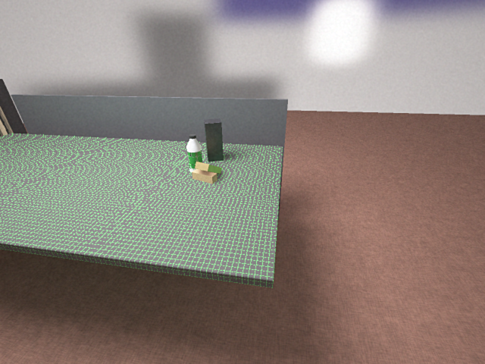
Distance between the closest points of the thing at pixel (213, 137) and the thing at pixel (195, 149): 7.1 cm
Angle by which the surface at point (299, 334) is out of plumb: 90 degrees
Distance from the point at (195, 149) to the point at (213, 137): 14.7 cm
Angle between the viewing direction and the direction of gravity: 61 degrees
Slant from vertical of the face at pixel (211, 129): 0 degrees
